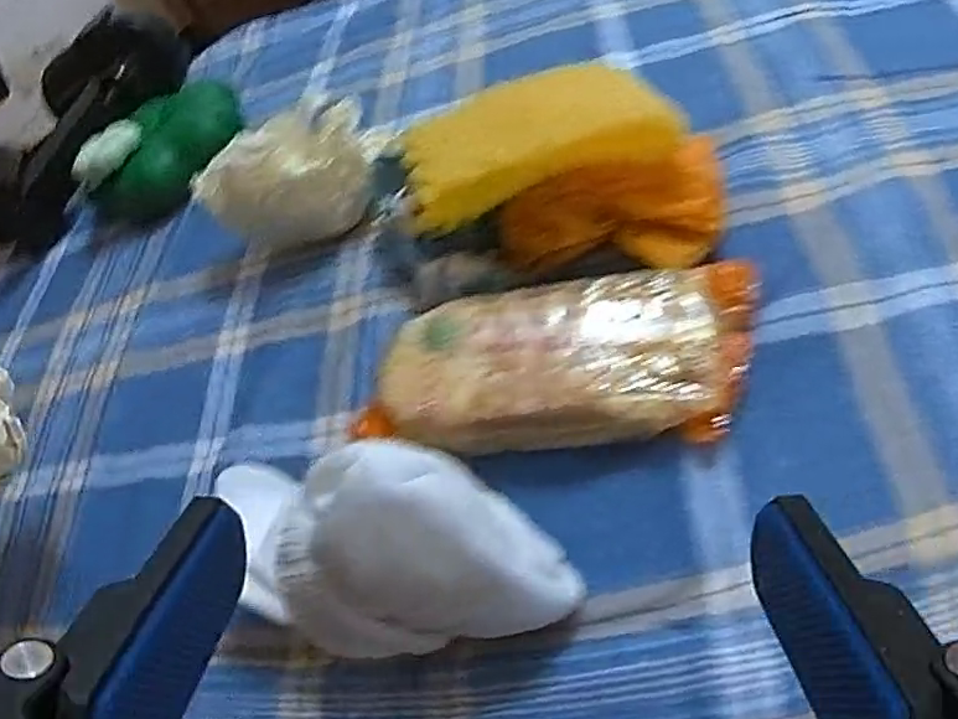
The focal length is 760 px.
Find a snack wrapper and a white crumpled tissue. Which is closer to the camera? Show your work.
Snack wrapper: at (568, 367), depth ≈ 18.3 cm
White crumpled tissue: at (413, 565), depth ≈ 13.3 cm
Comparison: 13.3 < 18.3
Closer to the camera: white crumpled tissue
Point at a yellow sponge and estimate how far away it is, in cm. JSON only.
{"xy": [543, 144], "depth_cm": 20.7}
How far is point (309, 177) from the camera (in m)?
0.256
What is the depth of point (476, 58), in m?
0.337
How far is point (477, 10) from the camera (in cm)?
37.0
